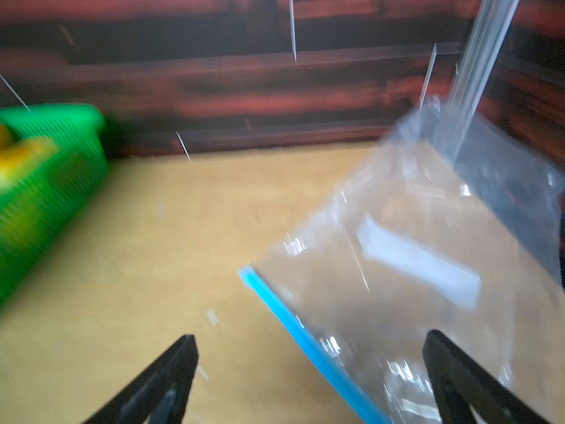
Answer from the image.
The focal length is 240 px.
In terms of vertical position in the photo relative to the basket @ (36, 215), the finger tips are further down.
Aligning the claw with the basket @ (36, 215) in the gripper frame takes 329 millimetres to the left and 46 millimetres down.
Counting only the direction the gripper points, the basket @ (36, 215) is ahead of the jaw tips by 189 millimetres.
